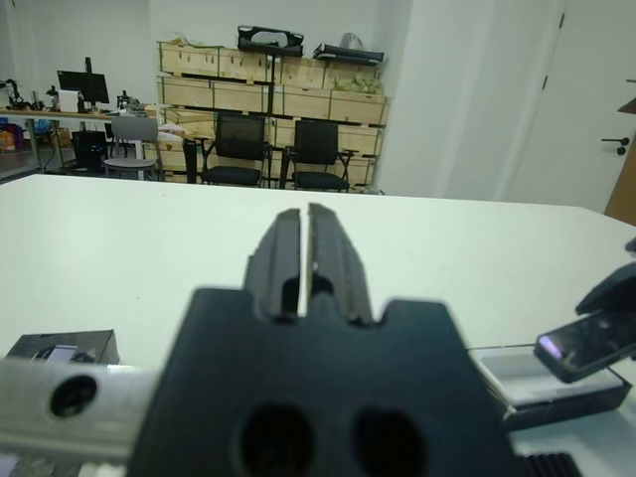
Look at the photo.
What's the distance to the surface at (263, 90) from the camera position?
Around 7.1 feet.
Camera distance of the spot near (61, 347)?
I'd say 0.6 feet.
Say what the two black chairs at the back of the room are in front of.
The two black chairs are in front of a stack of wooden crates.
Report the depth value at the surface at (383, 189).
It's 8.0 feet away.
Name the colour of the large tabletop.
White
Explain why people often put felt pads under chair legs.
Felt pads keep chair legs from scratching the floor and make them quieter to move.
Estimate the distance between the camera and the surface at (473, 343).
The surface at (473, 343) sits about 0.9 feet away.
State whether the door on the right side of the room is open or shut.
The door is shut.
